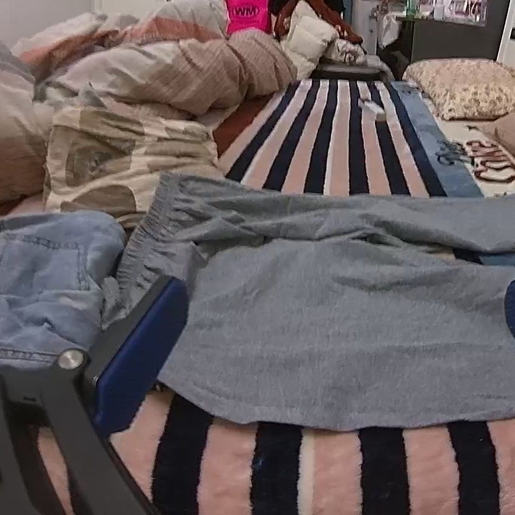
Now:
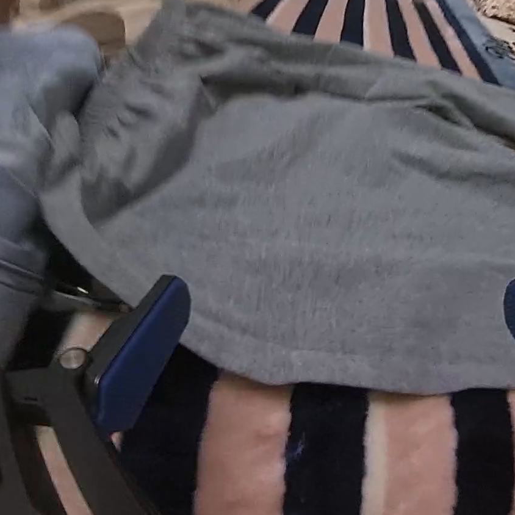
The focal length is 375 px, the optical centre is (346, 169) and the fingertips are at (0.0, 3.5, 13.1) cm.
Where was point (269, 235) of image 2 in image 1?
[244, 342]
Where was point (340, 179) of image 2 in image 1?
[293, 302]
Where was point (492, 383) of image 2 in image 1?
[389, 425]
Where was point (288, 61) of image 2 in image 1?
[259, 215]
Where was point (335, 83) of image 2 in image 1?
[292, 230]
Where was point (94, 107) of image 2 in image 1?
[124, 269]
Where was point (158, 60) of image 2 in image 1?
[163, 230]
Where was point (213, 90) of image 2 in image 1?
[204, 246]
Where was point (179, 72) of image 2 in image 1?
[178, 238]
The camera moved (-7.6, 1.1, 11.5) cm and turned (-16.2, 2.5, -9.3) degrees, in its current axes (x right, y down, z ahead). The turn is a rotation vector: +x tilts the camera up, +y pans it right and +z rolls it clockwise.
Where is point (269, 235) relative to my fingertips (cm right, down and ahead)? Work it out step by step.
In image 1: (244, 342)
Lens distortion: too large to triangulate
Depth by eye ≈ 19.9 cm
Right of the camera = (x − centre x) × depth ÷ focal length = (269 − 346) × 19.9 ÷ 375 = -4.1 cm
Down from the camera = (y − centre y) × depth ÷ focal length = (235 − 169) × 19.9 ÷ 375 = 3.5 cm
Offset = (right, down, depth) − fingertips = (-4.1, 3.5, 19.9) − (0.0, 3.5, 13.1) = (-4.1, 0.0, 6.8) cm
Would the fingertips close on that exact spot? no
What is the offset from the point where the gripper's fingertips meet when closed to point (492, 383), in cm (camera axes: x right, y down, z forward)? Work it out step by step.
In image 1: (389, 425)
Lens distortion: too large to triangulate
Depth by eye ≈ 15.4 cm
Right of the camera ≈ 7.3 cm
Down from the camera ≈ 10.7 cm
Offset = (right, down, depth) − fingertips = (7.3, 10.7, 15.4) − (0.0, 3.5, 13.1) = (7.3, 7.2, 2.3) cm
Would the fingertips close on that exact spot? no
